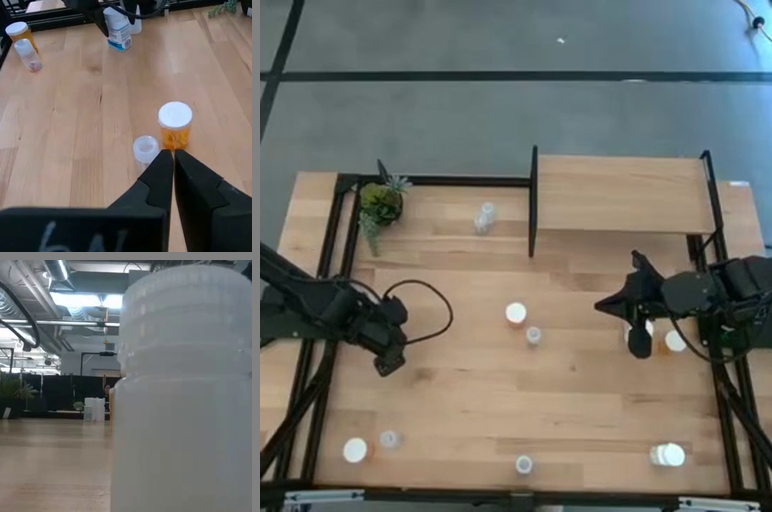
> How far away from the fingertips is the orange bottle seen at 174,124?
About 19.6 centimetres.
